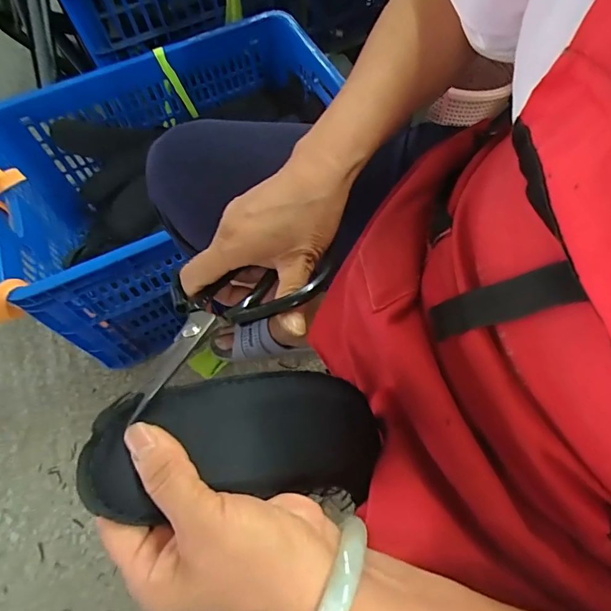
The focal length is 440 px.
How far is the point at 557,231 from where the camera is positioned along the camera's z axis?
19.8 centimetres

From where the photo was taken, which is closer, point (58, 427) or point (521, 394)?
point (521, 394)

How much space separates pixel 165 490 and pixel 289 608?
75mm

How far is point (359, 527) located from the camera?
0.232 metres

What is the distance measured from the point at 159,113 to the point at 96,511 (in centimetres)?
79.2

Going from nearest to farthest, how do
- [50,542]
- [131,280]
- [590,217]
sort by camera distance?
[590,217] → [131,280] → [50,542]

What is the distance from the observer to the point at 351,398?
0.322 metres

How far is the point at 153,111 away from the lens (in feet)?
2.704

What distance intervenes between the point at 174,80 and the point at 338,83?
12.32 inches

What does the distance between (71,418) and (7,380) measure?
0.151 m

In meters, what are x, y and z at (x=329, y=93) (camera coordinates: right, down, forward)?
(0.044, -0.387, 0.780)

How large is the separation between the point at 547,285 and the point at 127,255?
51.5cm

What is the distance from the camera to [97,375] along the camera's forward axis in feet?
2.712

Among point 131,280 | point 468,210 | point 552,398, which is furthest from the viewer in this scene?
point 131,280

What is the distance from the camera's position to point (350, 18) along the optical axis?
1144mm

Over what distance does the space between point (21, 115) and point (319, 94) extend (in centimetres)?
52.1

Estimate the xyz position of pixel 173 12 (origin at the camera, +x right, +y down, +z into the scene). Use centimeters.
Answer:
(-25.8, -57.2, 82.7)

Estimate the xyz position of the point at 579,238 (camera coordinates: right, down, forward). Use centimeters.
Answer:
(11.8, -2.9, 18.7)

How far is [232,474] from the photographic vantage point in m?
0.236

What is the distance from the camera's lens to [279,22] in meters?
0.779

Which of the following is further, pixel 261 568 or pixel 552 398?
pixel 552 398

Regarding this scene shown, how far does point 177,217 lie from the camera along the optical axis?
461 mm

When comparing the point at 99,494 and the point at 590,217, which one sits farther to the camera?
the point at 99,494
